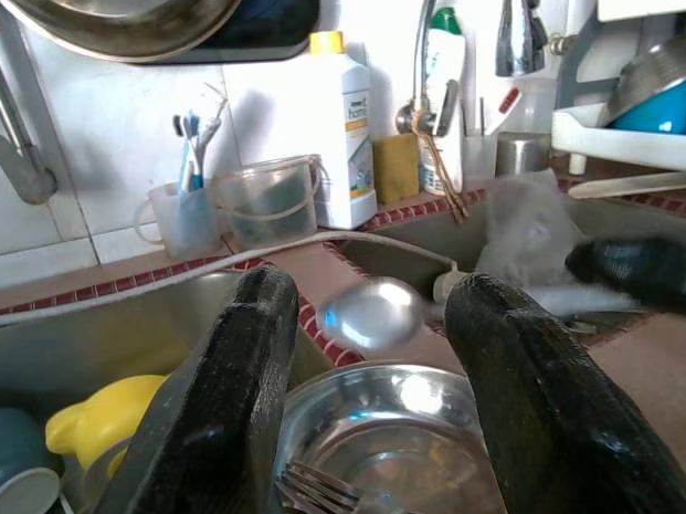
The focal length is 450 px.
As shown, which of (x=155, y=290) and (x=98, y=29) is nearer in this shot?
(x=98, y=29)

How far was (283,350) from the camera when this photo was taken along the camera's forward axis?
0.09m

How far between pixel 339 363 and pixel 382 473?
110 mm

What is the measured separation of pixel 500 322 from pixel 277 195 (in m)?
0.41

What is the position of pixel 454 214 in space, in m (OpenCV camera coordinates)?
(0.156, -0.059, 0.625)

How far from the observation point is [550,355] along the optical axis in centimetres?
6.7

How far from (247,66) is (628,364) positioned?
0.48 metres

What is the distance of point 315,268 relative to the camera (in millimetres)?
459

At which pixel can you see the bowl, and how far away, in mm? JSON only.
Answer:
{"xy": [412, 429], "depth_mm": 232}

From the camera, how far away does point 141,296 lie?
0.46 meters

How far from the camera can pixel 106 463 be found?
0.37m

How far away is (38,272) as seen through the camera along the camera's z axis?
0.49m

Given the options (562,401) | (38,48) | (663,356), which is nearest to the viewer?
(562,401)

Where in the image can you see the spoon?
[368, 313]

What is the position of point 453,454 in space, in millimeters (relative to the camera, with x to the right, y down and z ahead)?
(54, 96, 216)

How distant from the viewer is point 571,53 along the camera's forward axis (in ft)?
2.15

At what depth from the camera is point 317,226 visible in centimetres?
56.1

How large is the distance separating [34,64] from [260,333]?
1.658 ft

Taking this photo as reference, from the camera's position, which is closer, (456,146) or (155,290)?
(155,290)
